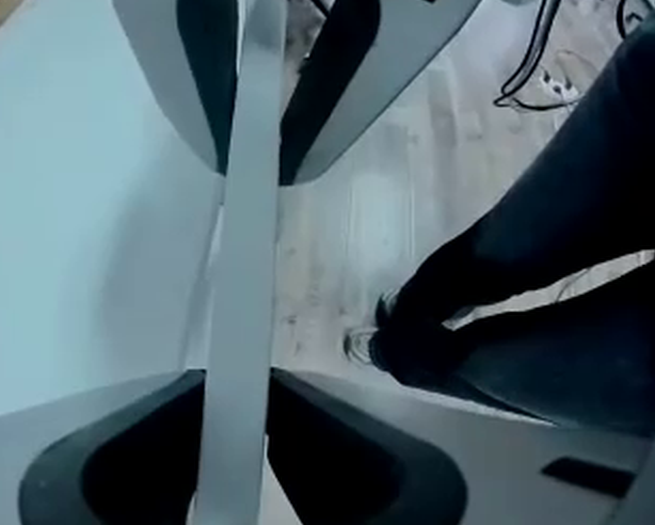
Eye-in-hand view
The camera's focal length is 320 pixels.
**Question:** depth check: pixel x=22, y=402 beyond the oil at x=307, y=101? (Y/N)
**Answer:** The camera can't see the oil from here.

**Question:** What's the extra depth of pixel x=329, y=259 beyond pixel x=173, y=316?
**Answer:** 0.791 metres more distance.

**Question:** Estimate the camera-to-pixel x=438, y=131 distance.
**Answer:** 1.140 metres or so.

